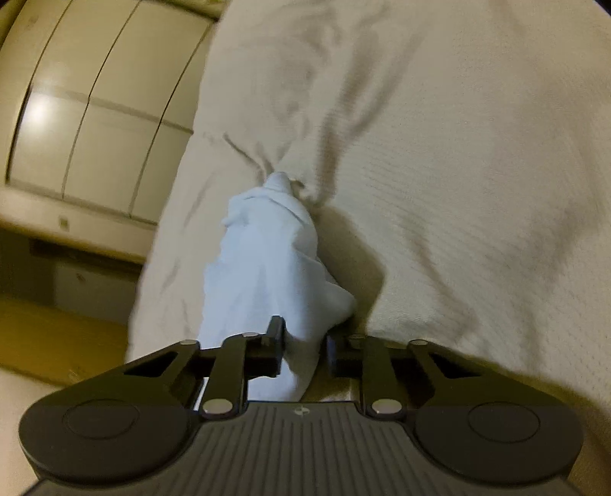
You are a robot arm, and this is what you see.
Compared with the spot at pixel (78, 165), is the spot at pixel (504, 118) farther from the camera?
No
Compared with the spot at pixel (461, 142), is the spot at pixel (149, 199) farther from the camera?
Yes
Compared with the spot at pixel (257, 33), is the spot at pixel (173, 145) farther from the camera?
Yes
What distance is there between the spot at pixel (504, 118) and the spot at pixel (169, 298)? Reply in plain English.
The distance of the spot at pixel (504, 118) from the spot at pixel (169, 298) is about 57.4 centimetres.
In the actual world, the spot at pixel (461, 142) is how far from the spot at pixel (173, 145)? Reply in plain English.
From the spot at pixel (461, 142) to the spot at pixel (173, 145) it is 210.4 centimetres.
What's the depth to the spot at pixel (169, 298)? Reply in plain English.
The spot at pixel (169, 298) appears at a camera distance of 51.4 centimetres.
